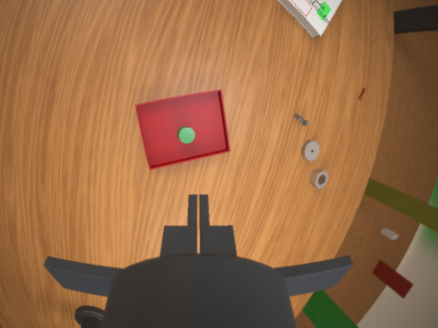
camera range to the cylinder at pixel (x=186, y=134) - 330 mm
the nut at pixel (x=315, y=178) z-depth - 454 mm
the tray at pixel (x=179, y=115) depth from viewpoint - 341 mm
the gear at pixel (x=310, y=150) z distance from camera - 435 mm
